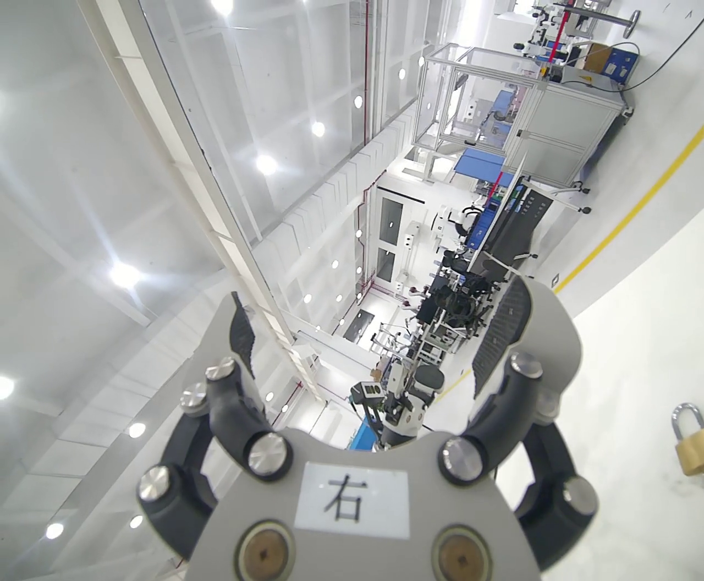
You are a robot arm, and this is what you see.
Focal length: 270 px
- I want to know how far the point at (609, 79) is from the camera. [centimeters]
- 238 centimeters
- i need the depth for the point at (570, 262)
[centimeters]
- 234 centimeters
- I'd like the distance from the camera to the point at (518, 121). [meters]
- 2.65 meters
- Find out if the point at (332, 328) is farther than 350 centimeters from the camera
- yes
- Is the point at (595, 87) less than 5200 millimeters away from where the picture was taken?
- yes
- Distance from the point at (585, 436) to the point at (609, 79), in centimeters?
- 365 centimeters
